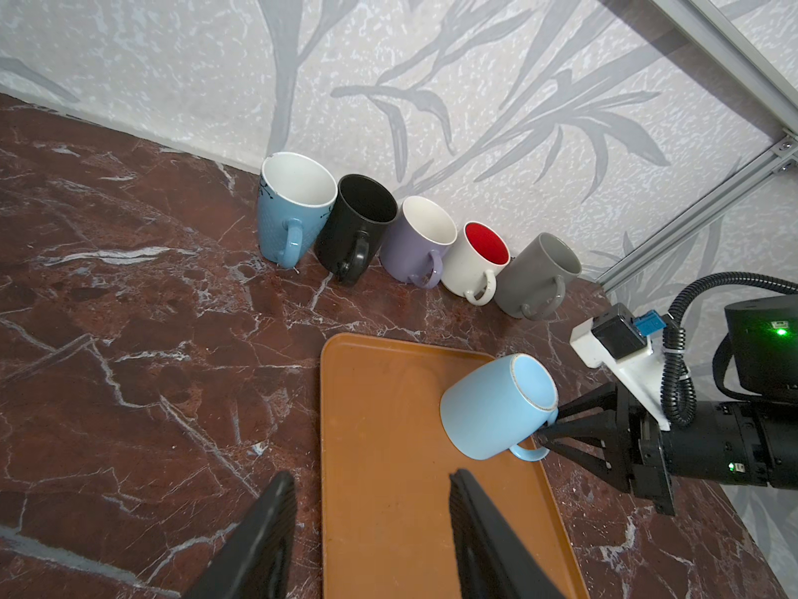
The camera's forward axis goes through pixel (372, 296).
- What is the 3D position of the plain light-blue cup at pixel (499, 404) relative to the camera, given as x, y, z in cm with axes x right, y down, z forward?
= (12.5, 9.8, 33.1)
